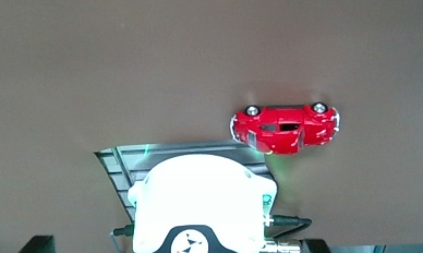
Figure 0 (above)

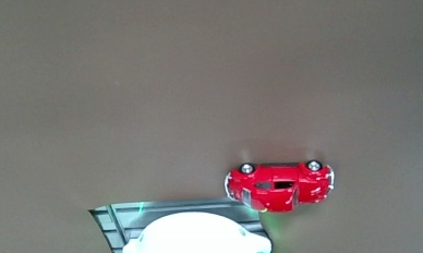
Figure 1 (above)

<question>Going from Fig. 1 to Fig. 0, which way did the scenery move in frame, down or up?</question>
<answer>Up</answer>
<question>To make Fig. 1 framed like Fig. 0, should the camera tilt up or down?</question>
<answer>Down</answer>
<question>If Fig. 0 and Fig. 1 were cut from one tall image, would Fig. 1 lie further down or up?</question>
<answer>Up</answer>
